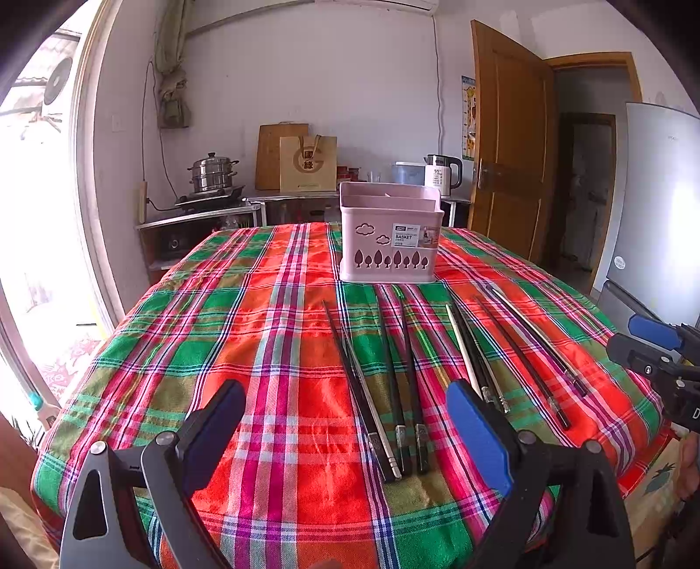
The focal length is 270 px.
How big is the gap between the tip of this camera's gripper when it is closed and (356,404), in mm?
82

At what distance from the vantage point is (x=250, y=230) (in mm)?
661

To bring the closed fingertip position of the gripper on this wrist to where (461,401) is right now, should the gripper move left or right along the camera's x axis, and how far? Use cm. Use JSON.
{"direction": "right", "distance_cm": 4.6}

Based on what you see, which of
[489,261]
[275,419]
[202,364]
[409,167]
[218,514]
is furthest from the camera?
[409,167]

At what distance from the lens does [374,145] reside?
151.2 centimetres

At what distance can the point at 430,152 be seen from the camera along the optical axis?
5.136 feet

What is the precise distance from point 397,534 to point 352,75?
1.978 m

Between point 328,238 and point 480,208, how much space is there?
1193 millimetres

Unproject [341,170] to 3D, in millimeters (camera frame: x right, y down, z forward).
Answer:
(-30, -841, 1524)

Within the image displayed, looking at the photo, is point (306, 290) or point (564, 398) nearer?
point (564, 398)

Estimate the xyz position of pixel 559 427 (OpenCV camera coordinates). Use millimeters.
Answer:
(182, 104, 158)

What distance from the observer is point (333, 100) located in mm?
1336

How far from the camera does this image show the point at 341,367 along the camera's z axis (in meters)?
0.239

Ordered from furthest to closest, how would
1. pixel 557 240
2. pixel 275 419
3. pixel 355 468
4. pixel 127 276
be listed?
pixel 557 240
pixel 127 276
pixel 275 419
pixel 355 468

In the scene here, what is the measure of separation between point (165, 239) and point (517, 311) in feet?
5.417

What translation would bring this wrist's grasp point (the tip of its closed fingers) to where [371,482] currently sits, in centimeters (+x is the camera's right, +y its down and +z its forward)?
(1.6, 7.5, 1.1)

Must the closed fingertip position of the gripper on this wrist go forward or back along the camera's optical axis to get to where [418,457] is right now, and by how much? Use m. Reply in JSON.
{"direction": "forward", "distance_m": 0.025}

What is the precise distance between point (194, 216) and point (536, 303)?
137.0 cm

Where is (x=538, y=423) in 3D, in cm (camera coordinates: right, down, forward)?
(16.1, 9.8, 16.8)

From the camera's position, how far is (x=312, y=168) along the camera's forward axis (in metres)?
1.314

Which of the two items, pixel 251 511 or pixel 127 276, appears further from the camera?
pixel 127 276

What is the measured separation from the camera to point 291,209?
5.002 feet

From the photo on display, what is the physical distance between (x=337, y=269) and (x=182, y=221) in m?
1.286

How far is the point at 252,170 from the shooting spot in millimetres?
1489

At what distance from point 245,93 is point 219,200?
830 millimetres

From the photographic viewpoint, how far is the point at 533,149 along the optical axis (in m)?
1.215
